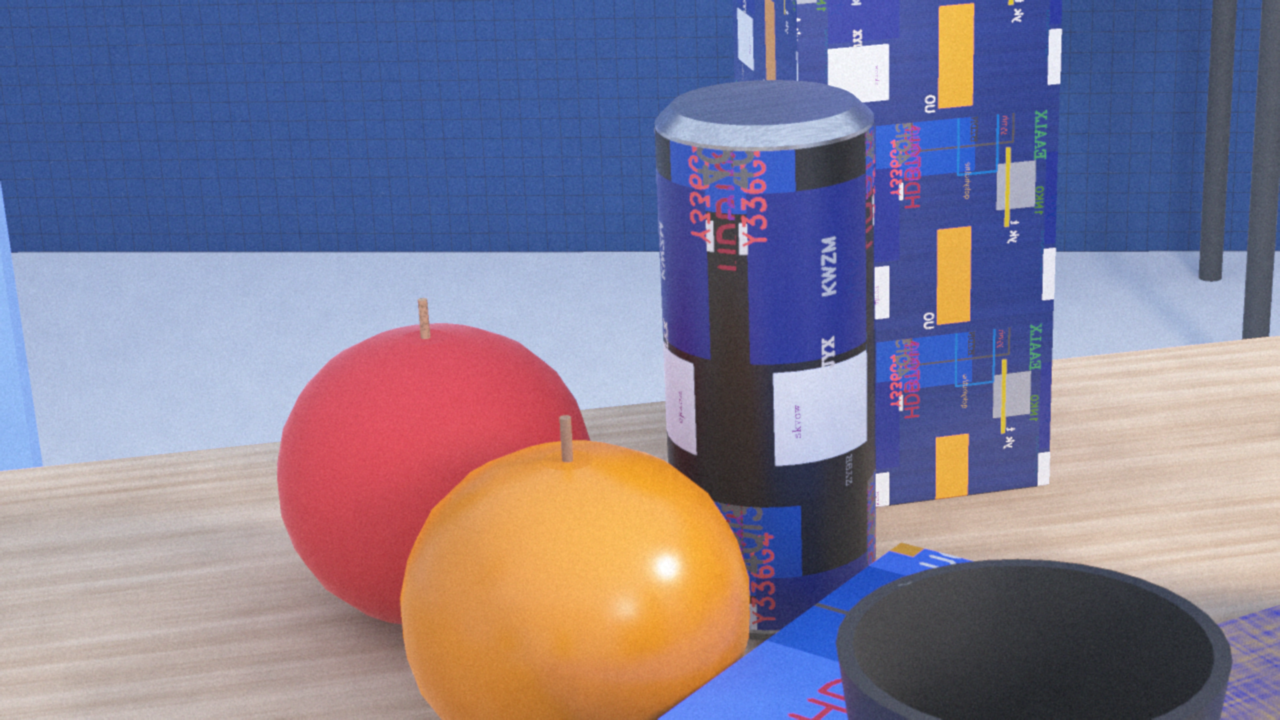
1. How far back from the lens is the can @ (773, 327) (centimetres)?
51.7 cm.
2. Tell me which of pixel (230, 214) and pixel (888, 580) is more distant from the lens.
Pixel (230, 214).
3. What's the camera depth reading for pixel (825, 550) (centimetres)?
54.1 cm.
